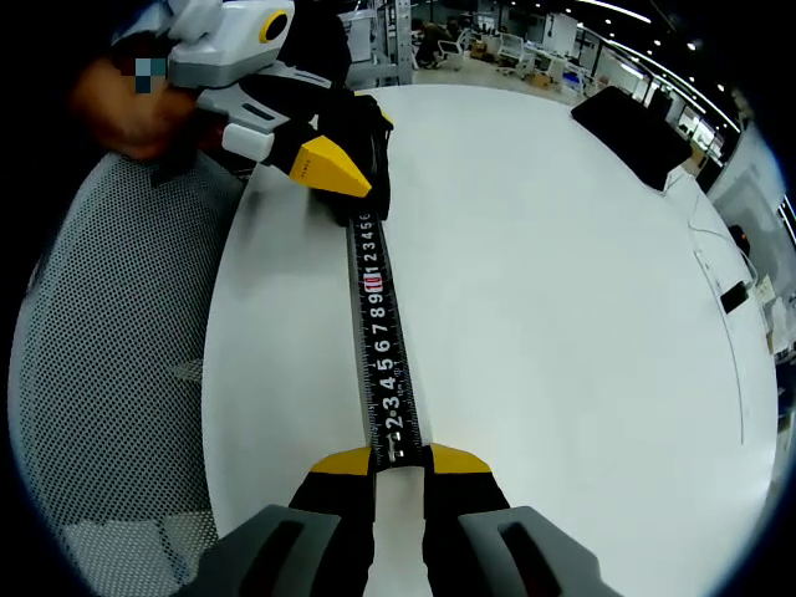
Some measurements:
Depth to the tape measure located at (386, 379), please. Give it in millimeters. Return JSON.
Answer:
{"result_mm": 120}
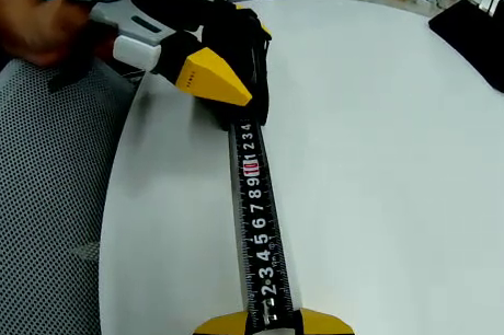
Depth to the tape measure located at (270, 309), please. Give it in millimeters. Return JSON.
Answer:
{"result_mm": 106}
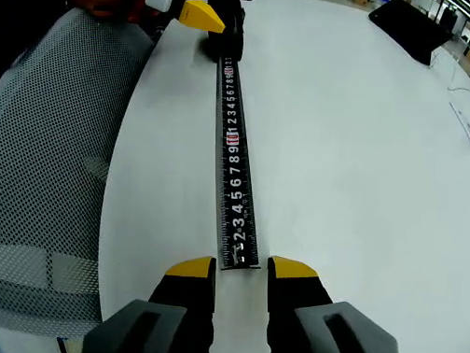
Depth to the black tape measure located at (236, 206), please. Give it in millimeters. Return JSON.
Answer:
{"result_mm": 139}
